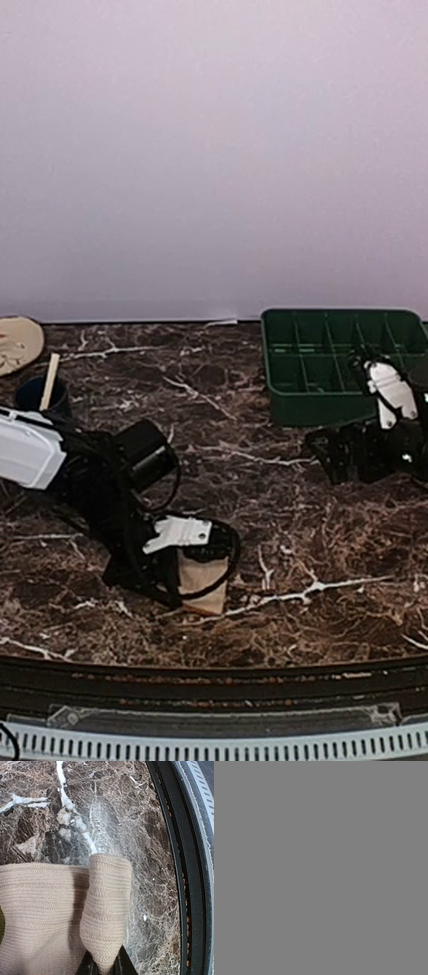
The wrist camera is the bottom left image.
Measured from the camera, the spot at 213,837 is 0.168 meters away.
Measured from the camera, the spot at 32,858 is 0.098 meters away.
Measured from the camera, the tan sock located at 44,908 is 0.083 meters away.
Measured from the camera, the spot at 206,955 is 0.148 meters away.
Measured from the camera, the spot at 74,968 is 0.085 meters away.
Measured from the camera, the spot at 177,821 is 0.150 meters away.
